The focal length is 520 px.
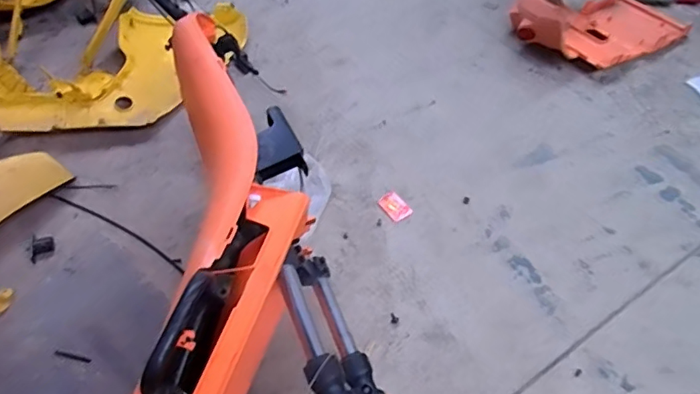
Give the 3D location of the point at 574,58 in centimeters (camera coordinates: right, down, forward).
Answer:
(61.9, -38.8, 153.3)

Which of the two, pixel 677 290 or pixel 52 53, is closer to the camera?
pixel 677 290

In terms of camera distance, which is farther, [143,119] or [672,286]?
[143,119]

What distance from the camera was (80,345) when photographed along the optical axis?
2.904 feet

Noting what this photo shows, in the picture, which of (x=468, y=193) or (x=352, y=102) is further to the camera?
(x=352, y=102)

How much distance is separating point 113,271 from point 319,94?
26.99 inches

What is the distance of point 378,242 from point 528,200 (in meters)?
0.359

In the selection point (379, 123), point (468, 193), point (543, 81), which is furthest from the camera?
point (543, 81)

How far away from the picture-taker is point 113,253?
3.284 feet

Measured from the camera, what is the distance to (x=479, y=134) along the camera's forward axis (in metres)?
1.333

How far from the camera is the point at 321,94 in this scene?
136.9 cm

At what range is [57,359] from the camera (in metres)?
0.864

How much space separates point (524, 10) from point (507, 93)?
25.5 centimetres

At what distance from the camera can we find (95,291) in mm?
950

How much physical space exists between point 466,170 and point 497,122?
0.688 ft

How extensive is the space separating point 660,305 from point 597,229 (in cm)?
18.3

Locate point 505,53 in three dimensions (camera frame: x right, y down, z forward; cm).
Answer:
(44.4, -41.9, 157.1)

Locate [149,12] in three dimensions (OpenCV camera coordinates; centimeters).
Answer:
(-57.6, -53.1, 143.5)

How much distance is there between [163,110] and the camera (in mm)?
1242

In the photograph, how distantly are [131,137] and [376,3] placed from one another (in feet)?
2.991

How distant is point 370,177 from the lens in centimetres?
119.4

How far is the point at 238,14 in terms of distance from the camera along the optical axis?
1.486m

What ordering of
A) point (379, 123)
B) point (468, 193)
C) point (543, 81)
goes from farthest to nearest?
point (543, 81) → point (379, 123) → point (468, 193)
